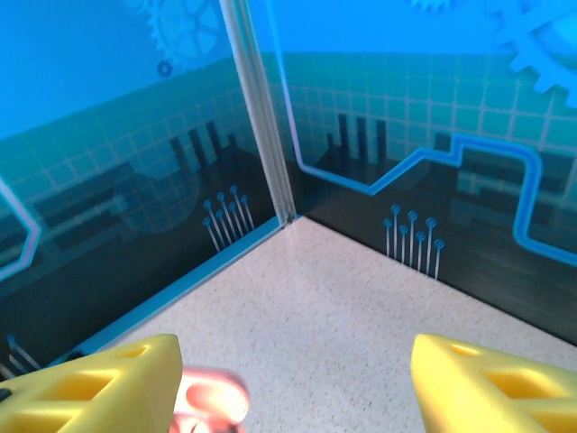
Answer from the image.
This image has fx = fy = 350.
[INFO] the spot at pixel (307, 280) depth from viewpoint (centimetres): 73.6
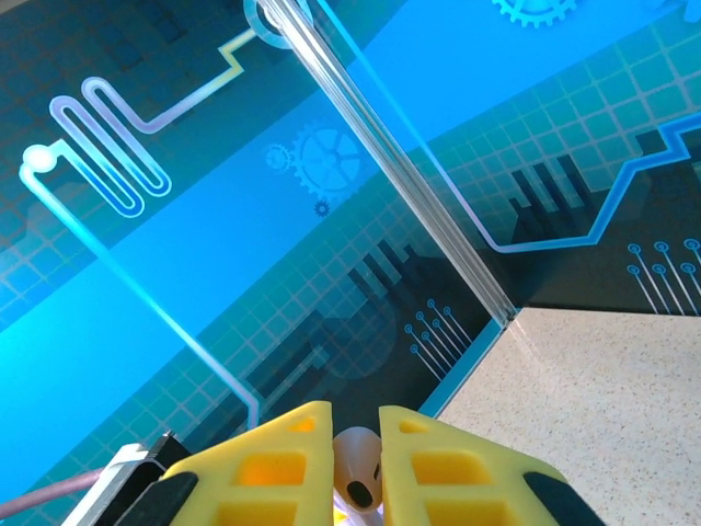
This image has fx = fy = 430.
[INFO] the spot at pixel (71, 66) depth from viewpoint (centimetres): 64.1
